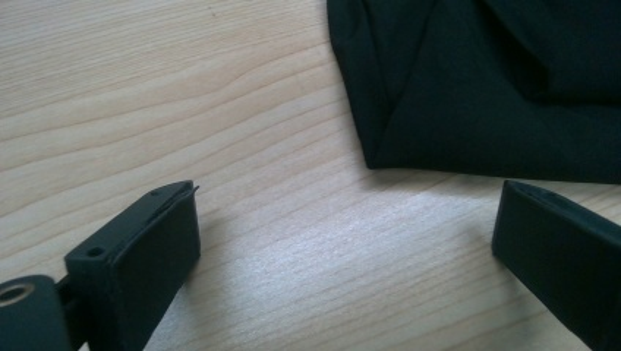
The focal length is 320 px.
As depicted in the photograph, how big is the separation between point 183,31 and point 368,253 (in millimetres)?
132

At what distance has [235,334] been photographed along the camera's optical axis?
0.342ft

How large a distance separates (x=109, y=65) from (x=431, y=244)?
0.520 feet

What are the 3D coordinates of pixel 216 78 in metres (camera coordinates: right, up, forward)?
(-0.042, 0.044, 0.142)

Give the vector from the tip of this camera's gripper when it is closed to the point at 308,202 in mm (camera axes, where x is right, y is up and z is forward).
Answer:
(-11, -3, 9)

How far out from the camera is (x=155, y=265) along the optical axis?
0.235 feet

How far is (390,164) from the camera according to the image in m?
0.122

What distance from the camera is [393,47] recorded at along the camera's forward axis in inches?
5.63

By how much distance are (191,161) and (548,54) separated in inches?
6.22

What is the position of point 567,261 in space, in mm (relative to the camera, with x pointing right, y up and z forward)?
(59, -20, 72)

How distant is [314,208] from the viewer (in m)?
0.122

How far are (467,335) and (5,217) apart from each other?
173mm

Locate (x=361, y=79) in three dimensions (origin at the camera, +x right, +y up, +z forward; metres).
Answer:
(0.021, 0.041, 0.136)

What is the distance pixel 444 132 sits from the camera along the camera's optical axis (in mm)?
125

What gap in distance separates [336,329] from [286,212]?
0.044 meters

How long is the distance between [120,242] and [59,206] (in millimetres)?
83

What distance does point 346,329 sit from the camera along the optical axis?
0.106m

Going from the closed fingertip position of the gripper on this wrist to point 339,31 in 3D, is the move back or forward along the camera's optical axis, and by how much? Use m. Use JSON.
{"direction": "forward", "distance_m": 0.035}

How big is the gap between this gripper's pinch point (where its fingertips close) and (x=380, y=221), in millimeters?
20

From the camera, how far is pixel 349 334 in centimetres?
10.6

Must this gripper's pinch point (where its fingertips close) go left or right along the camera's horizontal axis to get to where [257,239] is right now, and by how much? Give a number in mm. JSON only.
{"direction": "left", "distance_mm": 29}

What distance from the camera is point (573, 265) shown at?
7.1 cm
